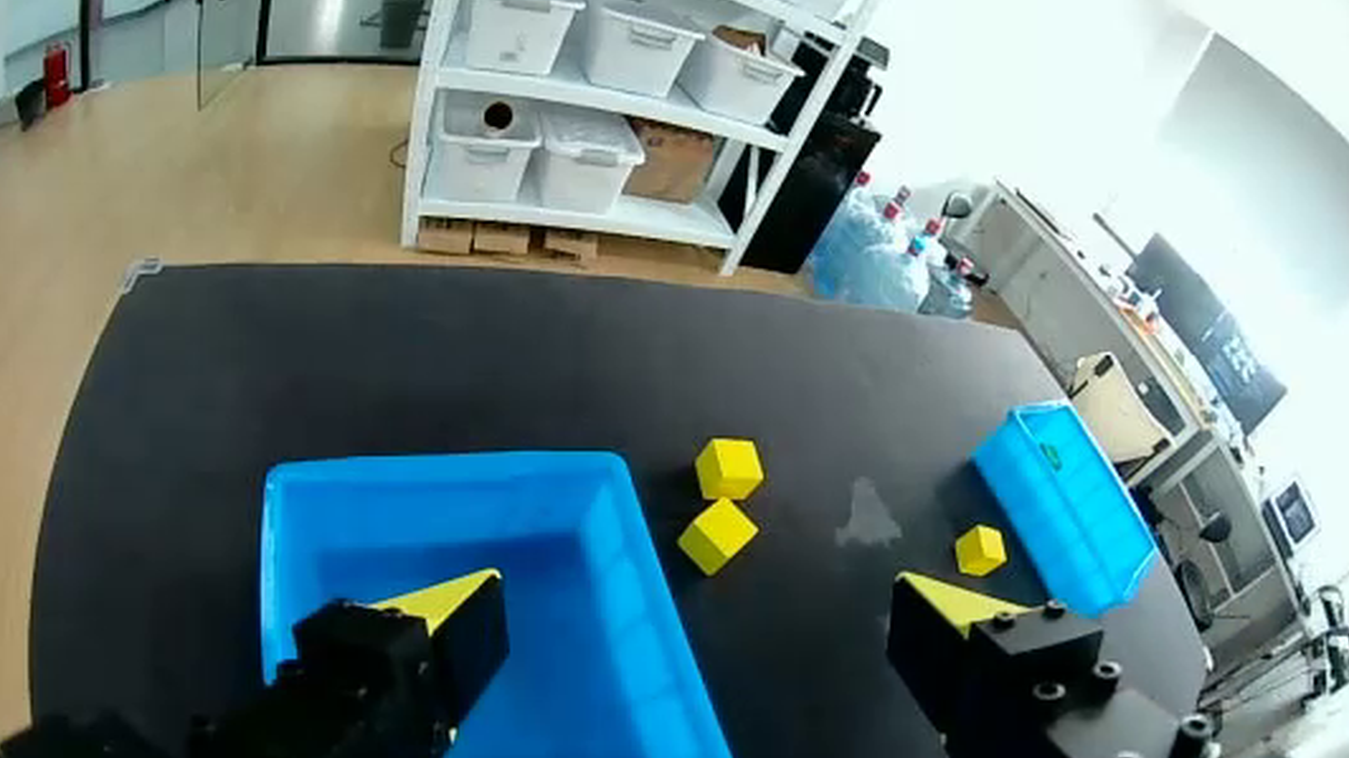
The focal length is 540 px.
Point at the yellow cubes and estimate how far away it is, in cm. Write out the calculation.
Location: (713, 533)
Edge pixels: (692, 559), (741, 511)
Apparent size = sqrt((741 - 692)^2 + (559 - 511)^2) = 69 px
Actual size ≈ 4.1 cm
Depth = focal length * actual size / apparent size = 540 * 4.1 / 69 = 32.1 cm
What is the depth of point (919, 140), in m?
2.38
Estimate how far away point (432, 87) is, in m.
1.07
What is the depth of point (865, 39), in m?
1.57
